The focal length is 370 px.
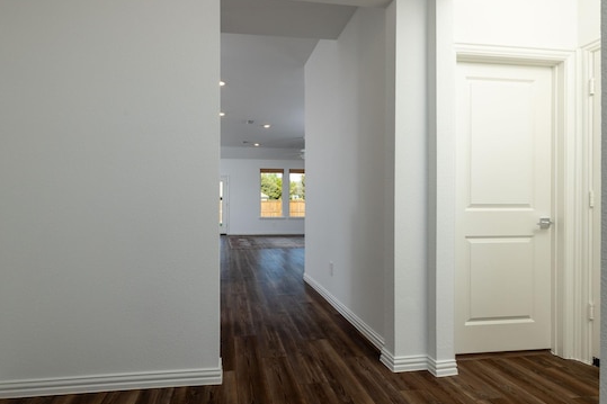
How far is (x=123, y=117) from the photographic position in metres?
1.97

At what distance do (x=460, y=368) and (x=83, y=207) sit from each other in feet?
7.88

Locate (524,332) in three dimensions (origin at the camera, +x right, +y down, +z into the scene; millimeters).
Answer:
(1514, 902, 2612)

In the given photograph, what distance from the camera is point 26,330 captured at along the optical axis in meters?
1.84

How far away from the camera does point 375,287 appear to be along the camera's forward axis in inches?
107

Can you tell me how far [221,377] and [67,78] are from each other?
1835 mm

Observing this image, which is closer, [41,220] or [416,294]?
[41,220]

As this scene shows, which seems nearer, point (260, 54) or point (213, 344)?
point (213, 344)

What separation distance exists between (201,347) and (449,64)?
2.19 m

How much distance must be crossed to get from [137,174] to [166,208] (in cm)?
24

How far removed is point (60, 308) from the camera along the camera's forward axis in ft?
6.18

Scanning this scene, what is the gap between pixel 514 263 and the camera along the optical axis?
260 cm

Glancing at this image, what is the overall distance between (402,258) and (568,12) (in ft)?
6.52

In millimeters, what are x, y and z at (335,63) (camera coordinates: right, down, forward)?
(300, -1345, 3658)

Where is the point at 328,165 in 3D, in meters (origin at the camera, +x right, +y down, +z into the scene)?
(0.26, -0.38, 3.96)

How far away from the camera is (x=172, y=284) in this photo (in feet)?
6.59

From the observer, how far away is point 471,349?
2.55m

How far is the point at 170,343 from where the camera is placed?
2.00 meters

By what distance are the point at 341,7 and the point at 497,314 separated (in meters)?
2.57

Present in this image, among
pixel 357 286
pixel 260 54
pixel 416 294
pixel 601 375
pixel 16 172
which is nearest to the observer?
pixel 601 375

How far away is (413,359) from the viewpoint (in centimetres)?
228

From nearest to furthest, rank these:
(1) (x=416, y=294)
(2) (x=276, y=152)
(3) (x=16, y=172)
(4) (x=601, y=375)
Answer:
(4) (x=601, y=375), (3) (x=16, y=172), (1) (x=416, y=294), (2) (x=276, y=152)

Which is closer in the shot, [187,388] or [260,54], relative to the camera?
[187,388]
